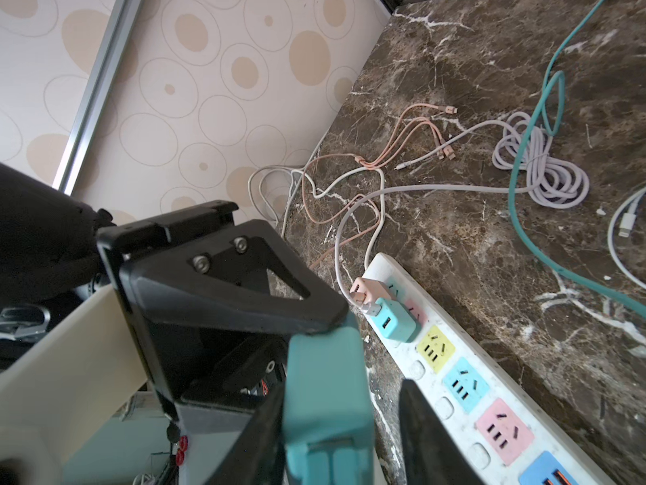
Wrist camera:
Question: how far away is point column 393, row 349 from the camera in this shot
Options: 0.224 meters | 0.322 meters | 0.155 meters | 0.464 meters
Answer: 0.322 meters

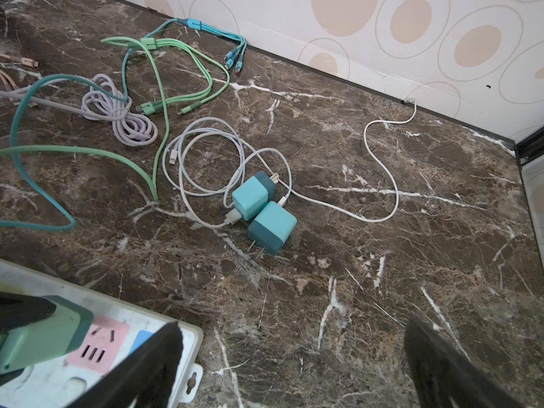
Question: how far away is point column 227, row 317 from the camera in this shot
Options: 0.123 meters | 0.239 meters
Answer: 0.239 meters

